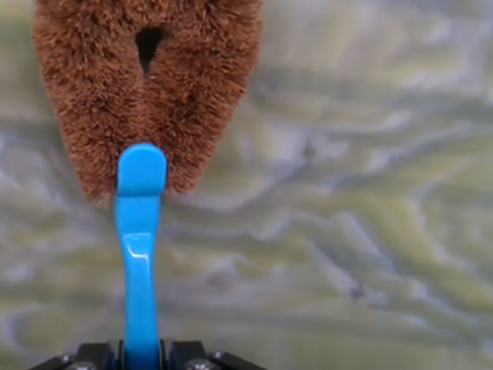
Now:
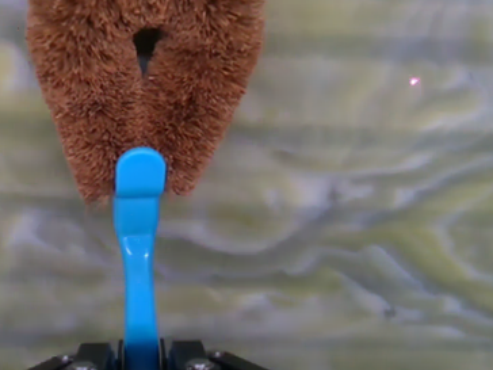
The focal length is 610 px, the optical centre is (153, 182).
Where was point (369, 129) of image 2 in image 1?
[349, 79]
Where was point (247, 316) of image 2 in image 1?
[207, 284]
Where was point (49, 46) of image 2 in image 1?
moved
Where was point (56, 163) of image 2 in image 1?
[18, 82]
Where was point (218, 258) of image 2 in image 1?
[183, 212]
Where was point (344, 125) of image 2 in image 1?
[325, 72]
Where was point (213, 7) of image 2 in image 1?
moved
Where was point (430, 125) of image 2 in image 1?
[410, 82]
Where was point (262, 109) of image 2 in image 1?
hidden
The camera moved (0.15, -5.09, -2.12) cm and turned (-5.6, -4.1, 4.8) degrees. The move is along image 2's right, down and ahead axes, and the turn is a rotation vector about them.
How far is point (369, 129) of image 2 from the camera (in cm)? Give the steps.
In image 1: (349, 79)
Lens distortion: small
With the camera's turn undone = (349, 79) rotated by (5.6, 4.1, -4.8) degrees = (391, -6)
Shift in y = -6 − 129 = -135 px
Pixels from centre = -6 − 182 = -188 px
Depth = (focal length × move down − pixels from centre × move ahead) ÷ shift = (610 × (-5.09) − (-188) × (-2.12)) ÷ (-135) = (-3104.9 − 398.56) ÷ (-135) = -3503.46 ÷ (-135) = 26.0 cm
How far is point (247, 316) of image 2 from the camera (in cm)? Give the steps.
In image 1: (207, 284)
Lens distortion: small
With the camera's turn undone = (207, 284) rotated by (5.6, 4.1, -4.8) degrees = (256, 218)
Shift in y = 218 − 316 = -98 px
Pixels from centre = 218 − 182 = 36 px
Depth = (focal length × move down − pixels from centre × move ahead) ÷ shift = (610 × (-5.09) − 36 × (-2.12)) ÷ (-98) = (-3104.9 − (-76.32)) ÷ (-98) = -3028.58 ÷ (-98) = 30.9 cm
